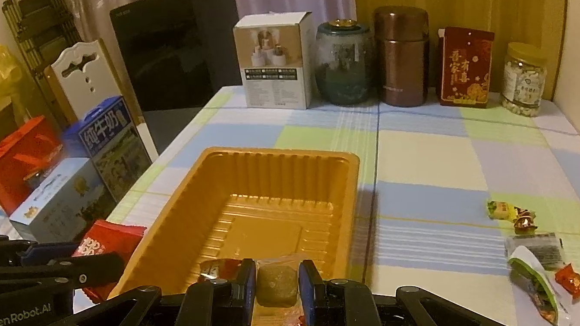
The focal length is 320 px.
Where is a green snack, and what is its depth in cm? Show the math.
Pixel: (276, 280)
Edge pixels: (276, 306), (277, 263)
Size in pixels = √((277 − 276)² + (306 − 263)²) = 43 px
Actual size ≈ 1.7 cm
Depth = focal length × actual size ÷ size in pixels = 320 × 1.7 ÷ 43 = 12.7 cm
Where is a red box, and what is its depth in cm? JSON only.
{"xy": [32, 149], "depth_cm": 90.7}
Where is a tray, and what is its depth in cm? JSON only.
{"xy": [257, 204], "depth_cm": 44.6}
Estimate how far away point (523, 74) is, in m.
0.474
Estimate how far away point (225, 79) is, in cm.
94.5
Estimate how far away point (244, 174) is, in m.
0.447
